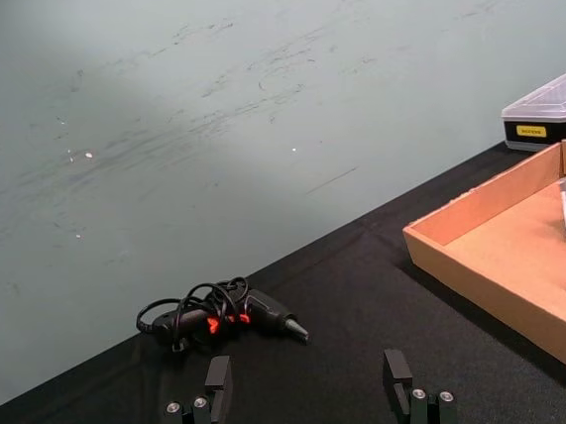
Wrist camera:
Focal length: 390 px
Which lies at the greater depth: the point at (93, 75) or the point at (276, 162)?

The point at (276, 162).

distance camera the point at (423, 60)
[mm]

744 millimeters.

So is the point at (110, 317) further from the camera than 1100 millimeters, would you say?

No.

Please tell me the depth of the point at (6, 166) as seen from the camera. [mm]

605 millimeters.

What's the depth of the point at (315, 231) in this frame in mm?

788 millimeters.

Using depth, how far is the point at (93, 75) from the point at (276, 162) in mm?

325 millimeters.

